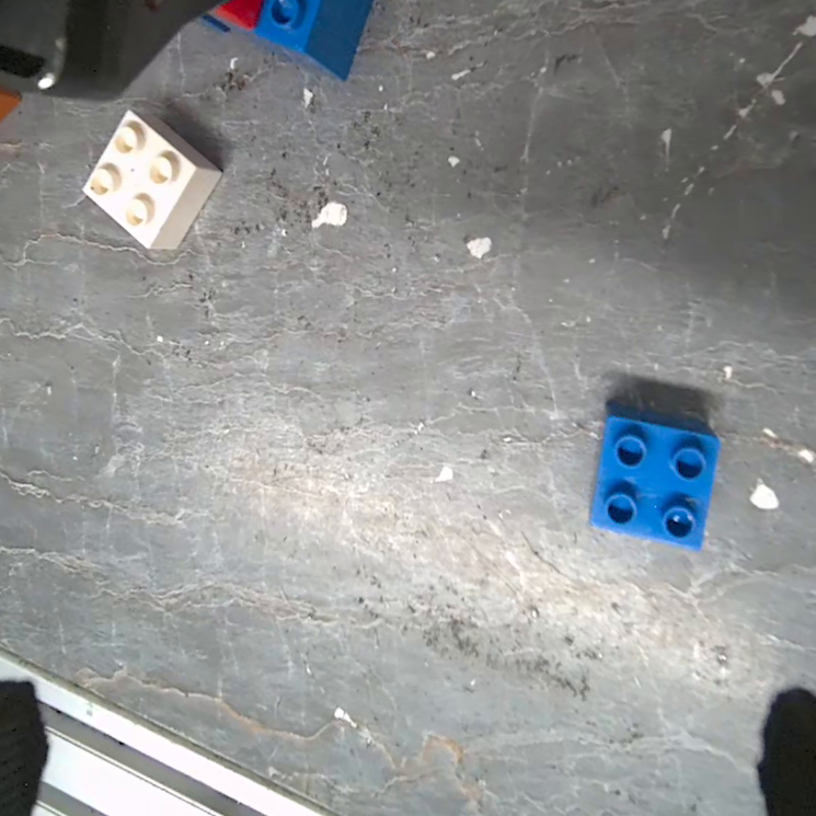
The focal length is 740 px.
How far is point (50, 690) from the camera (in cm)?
28.7
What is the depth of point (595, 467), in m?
0.235
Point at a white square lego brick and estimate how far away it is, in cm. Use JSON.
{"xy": [153, 182], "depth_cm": 24.3}
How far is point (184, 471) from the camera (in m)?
0.269
